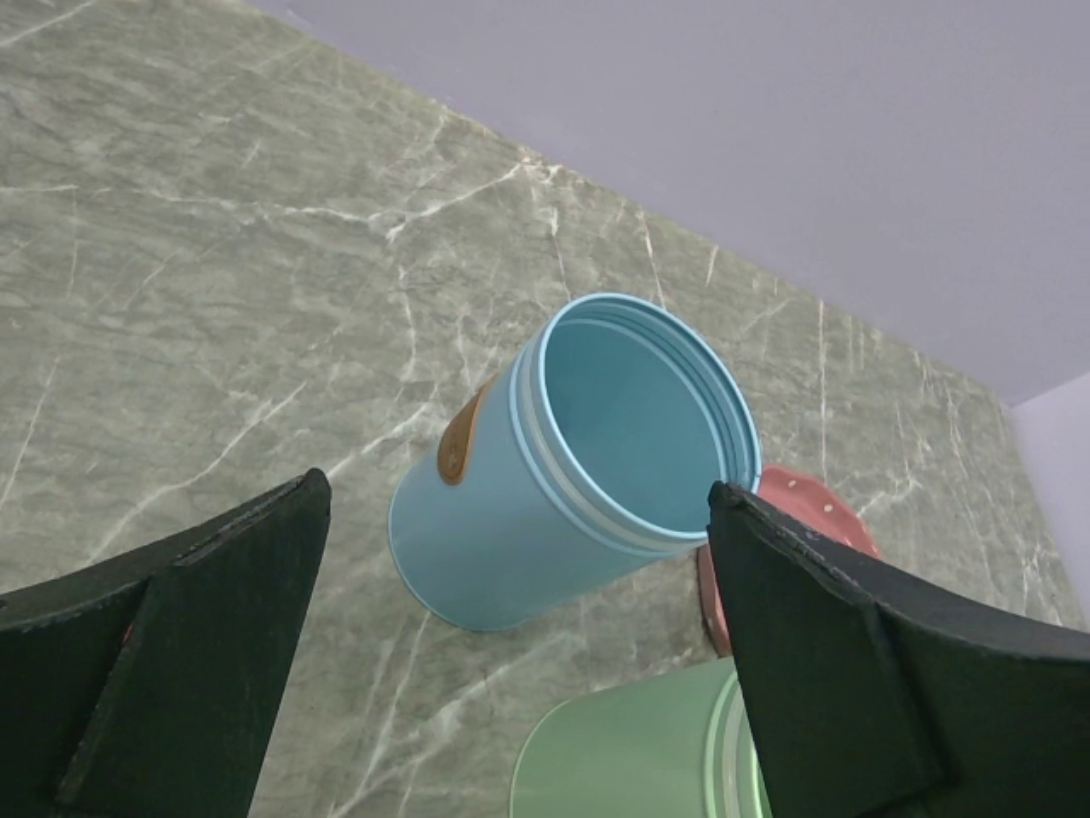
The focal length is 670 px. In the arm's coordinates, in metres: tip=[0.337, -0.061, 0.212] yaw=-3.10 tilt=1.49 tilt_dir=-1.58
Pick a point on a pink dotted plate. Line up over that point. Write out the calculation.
Pink dotted plate: at (801, 495)
Going straight down, the gripper lands at: (295, 669)
Offset right in the picture ≈ 0.341 m
Offset up in the picture ≈ 0.168 m
Picture right, in the arm's axes = (cos(yaw), sin(yaw)) = (cos(-3.10), sin(-3.10)) = (-0.999, -0.042)
Picture up, in the arm's axes = (-sin(yaw), cos(yaw)) = (0.042, -0.999)
Move = offset right × picture right + offset up × picture up = 0.341 × (-0.999, -0.042) + 0.168 × (0.042, -0.999) = (-0.334, -0.182) m
Goal = tip + move = (0.337, -0.061) + (-0.334, -0.182) = (0.003, -0.243) m
Distance to move = √((-0.334)² + (-0.182)²) = 0.380 m
Lined up already (within 0.02 m)? 0.380 ≥ 0.02, so no
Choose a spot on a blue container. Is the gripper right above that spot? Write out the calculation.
Blue container: at (607, 430)
Going straight down, the gripper lands at: (295, 669)
Offset right in the picture ≈ 0.110 m
Offset up in the picture ≈ 0.115 m
Picture right, in the arm's axes = (cos(yaw), sin(yaw)) = (cos(-3.10), sin(-3.10)) = (-0.999, -0.042)
Picture up, in the arm's axes = (-sin(yaw), cos(yaw)) = (0.042, -0.999)
Move = offset right × picture right + offset up × picture up = 0.110 × (-0.999, -0.042) + 0.115 × (0.042, -0.999) = (-0.105, -0.120) m
Goal = tip + move = (0.337, -0.061) + (-0.105, -0.120) = (0.232, -0.181) m
Distance to move = √((-0.105)² + (-0.120)²) = 0.159 m
Lined up (within 0.02 m)? 0.159 ≥ 0.02, so no
